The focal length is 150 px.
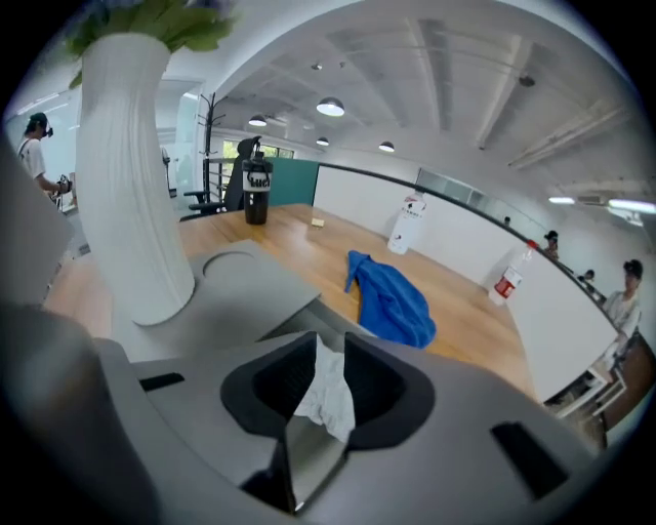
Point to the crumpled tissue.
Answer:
(331,394)

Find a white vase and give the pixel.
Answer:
[128,173]

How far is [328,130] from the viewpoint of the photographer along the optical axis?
5166 mm

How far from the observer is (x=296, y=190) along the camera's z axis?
0.953 m

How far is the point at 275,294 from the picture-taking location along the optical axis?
18.3cm

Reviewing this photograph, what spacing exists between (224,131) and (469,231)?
6415 mm

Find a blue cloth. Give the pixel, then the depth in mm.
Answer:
(396,304), 233 mm

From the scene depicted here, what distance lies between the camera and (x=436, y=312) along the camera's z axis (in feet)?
0.918

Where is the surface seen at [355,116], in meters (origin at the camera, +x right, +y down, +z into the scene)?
(0.933, -5.243, 4.423)

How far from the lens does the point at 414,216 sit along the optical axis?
412 mm

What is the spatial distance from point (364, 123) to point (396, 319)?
691.6cm

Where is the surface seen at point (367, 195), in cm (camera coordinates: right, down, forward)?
(15.7, -26.5, 60.4)

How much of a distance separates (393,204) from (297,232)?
1.243 ft

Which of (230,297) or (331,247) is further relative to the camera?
(331,247)

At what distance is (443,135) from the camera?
3.705 m

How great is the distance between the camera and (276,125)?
13.025ft

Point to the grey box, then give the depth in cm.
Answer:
(247, 292), 17.4 cm

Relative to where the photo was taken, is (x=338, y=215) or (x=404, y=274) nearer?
(x=404, y=274)

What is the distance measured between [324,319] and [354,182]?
0.595 m

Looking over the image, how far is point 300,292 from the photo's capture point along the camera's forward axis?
0.642 ft

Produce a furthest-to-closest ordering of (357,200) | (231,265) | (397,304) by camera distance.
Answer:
1. (357,200)
2. (397,304)
3. (231,265)
